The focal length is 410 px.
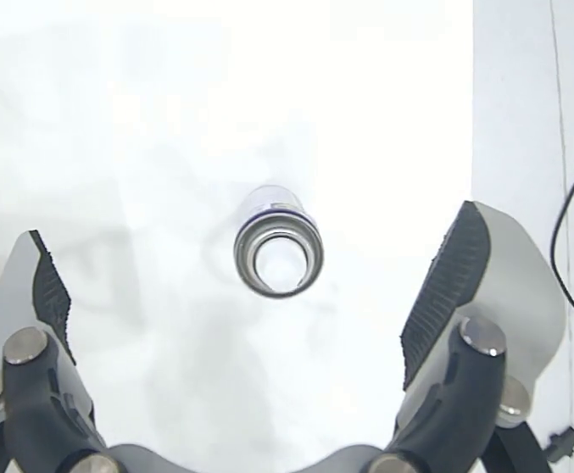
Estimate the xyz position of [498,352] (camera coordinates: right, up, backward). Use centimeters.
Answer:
(3.7, -2.0, -7.6)

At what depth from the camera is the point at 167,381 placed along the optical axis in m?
0.32

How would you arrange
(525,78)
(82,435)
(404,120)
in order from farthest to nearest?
(525,78), (404,120), (82,435)

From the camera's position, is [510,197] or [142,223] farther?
[510,197]

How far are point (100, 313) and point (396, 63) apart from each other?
27.1 centimetres

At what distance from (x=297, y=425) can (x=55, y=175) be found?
0.850 feet

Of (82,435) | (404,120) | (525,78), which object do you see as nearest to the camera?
(82,435)

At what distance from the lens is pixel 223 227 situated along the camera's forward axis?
0.29 m

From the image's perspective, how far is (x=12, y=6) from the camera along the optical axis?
0.23 m

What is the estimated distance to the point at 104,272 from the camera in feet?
0.95

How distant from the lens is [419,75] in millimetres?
264

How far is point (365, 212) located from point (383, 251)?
0.105 feet

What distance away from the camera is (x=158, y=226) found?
0.28 m

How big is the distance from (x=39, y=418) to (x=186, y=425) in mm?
290

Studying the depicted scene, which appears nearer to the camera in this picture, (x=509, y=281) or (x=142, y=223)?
(x=509, y=281)

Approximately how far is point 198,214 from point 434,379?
0.23 meters

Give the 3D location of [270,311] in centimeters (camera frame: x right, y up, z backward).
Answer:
(-1.4, -5.4, -30.7)

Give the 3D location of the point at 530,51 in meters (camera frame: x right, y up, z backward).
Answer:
(0.490, 0.367, -0.787)

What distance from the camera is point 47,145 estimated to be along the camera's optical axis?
26.1 cm

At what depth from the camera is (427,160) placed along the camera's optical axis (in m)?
0.28

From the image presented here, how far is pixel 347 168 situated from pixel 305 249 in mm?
115

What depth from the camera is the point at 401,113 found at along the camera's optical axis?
0.27 m

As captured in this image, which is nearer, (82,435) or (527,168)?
(82,435)
